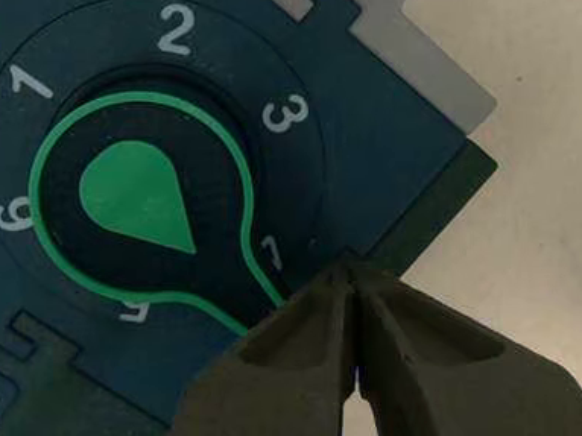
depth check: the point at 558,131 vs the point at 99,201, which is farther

The point at 558,131.

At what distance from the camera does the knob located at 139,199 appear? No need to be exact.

13 centimetres.

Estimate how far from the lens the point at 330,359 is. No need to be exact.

9 centimetres.

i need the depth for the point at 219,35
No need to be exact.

14 centimetres.

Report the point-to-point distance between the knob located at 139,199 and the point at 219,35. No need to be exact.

4 centimetres.

